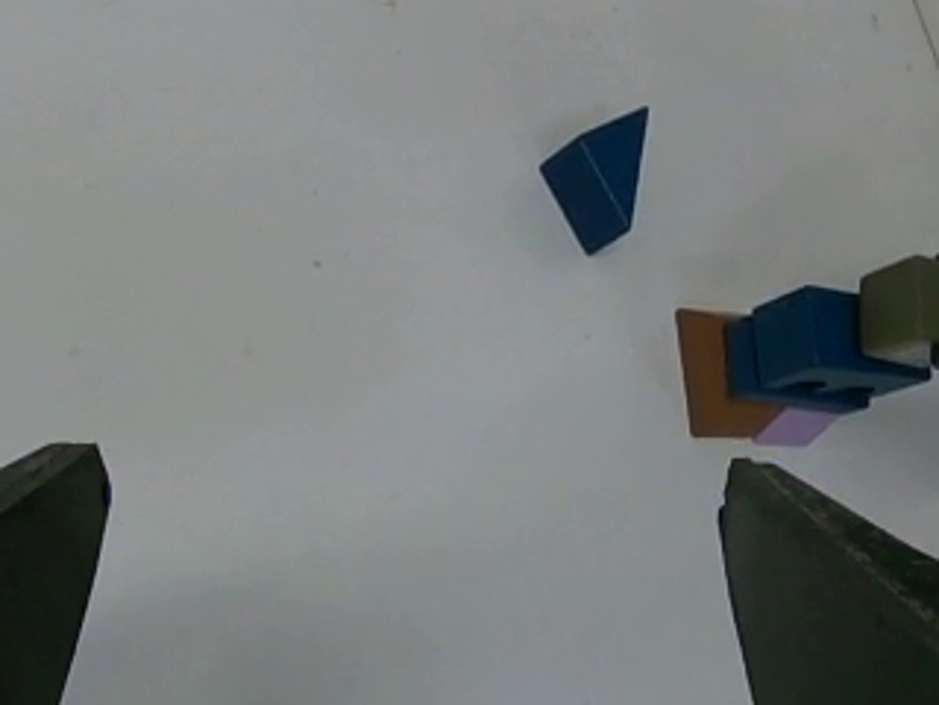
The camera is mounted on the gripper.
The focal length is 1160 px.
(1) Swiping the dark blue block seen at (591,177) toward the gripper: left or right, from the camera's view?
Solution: left
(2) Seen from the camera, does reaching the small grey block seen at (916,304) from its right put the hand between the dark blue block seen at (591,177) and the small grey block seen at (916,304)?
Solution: no
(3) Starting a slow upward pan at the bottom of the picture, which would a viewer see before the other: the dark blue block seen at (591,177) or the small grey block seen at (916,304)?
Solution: the small grey block
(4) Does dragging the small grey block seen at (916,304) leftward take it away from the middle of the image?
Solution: no
